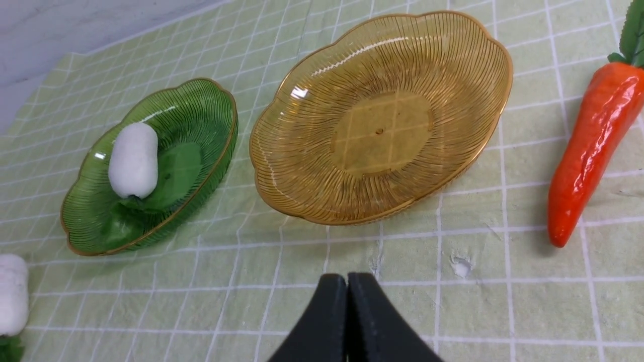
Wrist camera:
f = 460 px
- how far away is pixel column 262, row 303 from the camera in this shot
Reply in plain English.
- Close to 38.9 cm.
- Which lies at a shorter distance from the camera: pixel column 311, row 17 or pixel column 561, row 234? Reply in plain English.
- It looks like pixel column 561, row 234 is nearer.
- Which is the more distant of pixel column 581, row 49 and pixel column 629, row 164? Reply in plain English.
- The more distant is pixel column 581, row 49.
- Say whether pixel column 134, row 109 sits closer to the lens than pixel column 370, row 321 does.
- No
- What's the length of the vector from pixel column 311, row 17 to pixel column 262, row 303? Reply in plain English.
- I'd say 40.8 cm.
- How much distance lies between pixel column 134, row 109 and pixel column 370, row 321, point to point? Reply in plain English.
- Approximately 60.4 cm.
